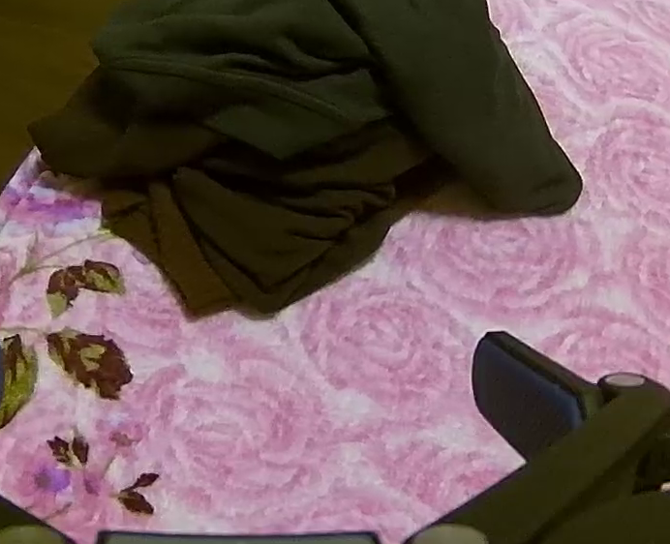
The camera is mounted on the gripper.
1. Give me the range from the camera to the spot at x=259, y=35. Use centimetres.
About 43.1 cm from the camera.
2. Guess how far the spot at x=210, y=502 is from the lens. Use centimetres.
It's 43.4 cm away.
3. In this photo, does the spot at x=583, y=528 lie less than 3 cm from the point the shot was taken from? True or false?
False
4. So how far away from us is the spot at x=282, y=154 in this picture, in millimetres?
Its depth is about 457 mm.
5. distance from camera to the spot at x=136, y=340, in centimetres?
The spot at x=136, y=340 sits about 48.1 cm away.
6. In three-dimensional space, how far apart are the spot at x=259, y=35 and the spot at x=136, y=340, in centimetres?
22.1 cm or so.
